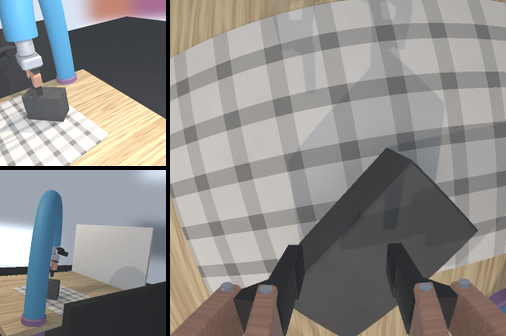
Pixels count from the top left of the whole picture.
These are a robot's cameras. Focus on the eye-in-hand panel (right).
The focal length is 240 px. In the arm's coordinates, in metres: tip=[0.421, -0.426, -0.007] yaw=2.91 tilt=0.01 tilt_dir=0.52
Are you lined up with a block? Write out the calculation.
Block: pixel (362, 240)
Going straight down, the gripper lands at: (345, 243)
Error right in the image ≈ 0.010 m
Error up in the image ≈ 0.001 m
Image right, in the arm's axes = (cos(yaw), sin(yaw)) = (cos(2.91), sin(2.91)) = (-0.973, 0.230)
Image up, in the arm's axes = (-sin(yaw), cos(yaw)) = (-0.230, -0.973)
Move = error right · image right + error up · image up = 0.010 · (-0.973, 0.230) + 0.001 · (-0.230, -0.973) = (-0.010, 0.001) m
Target = tip + move = (0.421, -0.426) + (-0.010, 0.001) = (0.411, -0.425) m
Distance to move = √((-0.010)² + 0.001²) = 0.010 m
Lined up (within 0.02 m)? 0.010 < 0.02, so yes
